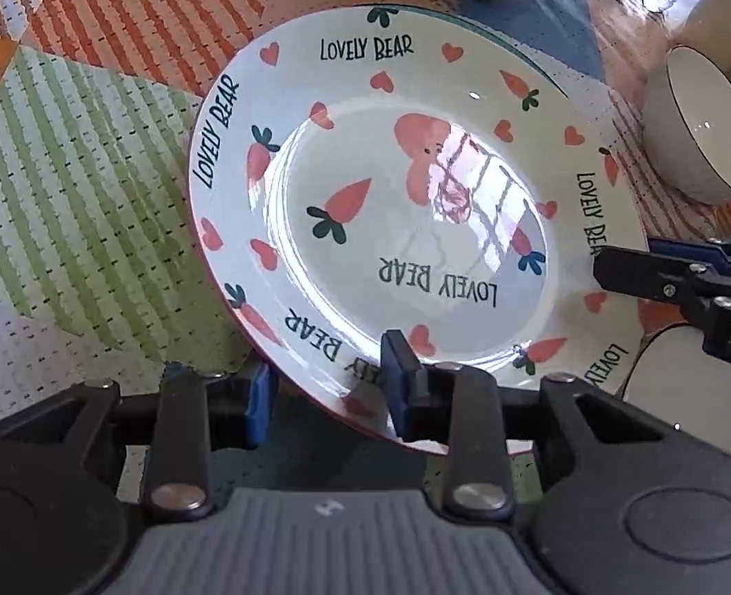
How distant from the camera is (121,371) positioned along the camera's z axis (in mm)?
189

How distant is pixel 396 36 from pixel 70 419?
0.20 metres

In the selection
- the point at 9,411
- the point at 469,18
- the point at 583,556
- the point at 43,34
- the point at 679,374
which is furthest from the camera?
the point at 469,18

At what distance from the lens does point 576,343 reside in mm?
200

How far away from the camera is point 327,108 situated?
20.7 centimetres

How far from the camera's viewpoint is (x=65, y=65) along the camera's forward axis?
20.3cm

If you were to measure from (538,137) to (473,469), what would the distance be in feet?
0.65

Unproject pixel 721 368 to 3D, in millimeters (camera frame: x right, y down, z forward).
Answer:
(194, 46, 230)

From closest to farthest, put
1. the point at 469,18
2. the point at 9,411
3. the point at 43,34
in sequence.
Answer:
1. the point at 9,411
2. the point at 43,34
3. the point at 469,18

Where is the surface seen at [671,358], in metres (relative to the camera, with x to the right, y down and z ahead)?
(0.155, 0.036, 0.227)

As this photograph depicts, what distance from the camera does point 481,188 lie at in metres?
0.22

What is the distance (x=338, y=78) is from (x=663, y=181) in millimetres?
262

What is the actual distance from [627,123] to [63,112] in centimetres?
36.0

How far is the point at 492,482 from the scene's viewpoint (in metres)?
0.07

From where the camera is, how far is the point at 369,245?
0.20 m

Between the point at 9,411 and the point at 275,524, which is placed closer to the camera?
the point at 275,524

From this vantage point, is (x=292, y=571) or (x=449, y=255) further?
(x=449, y=255)

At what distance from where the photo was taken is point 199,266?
0.684 ft

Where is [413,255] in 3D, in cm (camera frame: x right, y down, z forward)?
(1.9, -1.6, 20.4)

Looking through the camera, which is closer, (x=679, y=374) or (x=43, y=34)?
(x=43, y=34)

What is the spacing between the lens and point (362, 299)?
0.623 feet

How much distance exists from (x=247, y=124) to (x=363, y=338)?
90 millimetres

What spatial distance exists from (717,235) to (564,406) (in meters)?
0.35
